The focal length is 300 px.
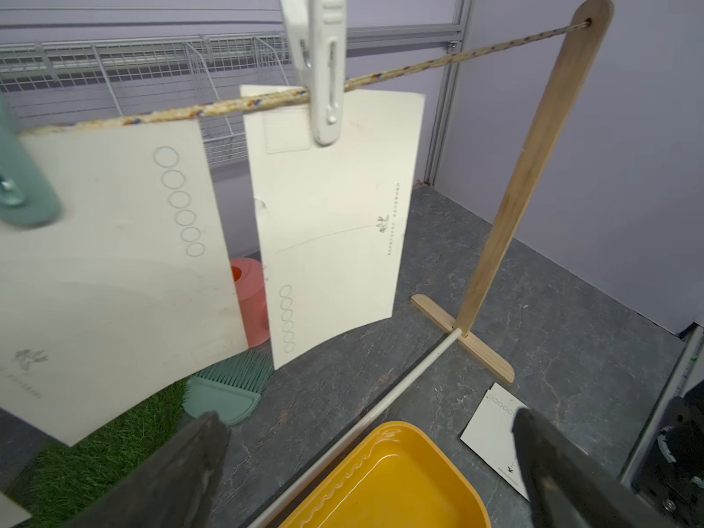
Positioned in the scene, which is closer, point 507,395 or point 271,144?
point 271,144

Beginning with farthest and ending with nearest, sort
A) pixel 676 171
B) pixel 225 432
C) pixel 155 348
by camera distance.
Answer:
pixel 676 171
pixel 155 348
pixel 225 432

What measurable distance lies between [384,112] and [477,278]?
0.353 m

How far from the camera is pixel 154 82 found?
467 millimetres

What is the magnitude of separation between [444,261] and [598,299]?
0.332 metres

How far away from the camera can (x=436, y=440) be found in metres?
0.430

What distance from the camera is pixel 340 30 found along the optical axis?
0.363ft

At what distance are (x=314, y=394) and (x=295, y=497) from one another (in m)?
0.125

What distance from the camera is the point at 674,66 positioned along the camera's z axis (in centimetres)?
47.5

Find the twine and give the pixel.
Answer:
[440, 62]

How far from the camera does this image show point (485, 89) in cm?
73.3

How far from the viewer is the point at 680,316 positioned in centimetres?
59.8

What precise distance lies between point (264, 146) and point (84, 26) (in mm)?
477

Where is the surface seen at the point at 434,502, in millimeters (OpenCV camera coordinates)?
(106, 283, 376)

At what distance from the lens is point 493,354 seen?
514mm

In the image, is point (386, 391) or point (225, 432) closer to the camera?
point (225, 432)

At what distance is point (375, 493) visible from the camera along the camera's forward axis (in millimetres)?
382

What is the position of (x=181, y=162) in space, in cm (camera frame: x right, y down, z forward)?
(-6.7, -3.7, 11.9)
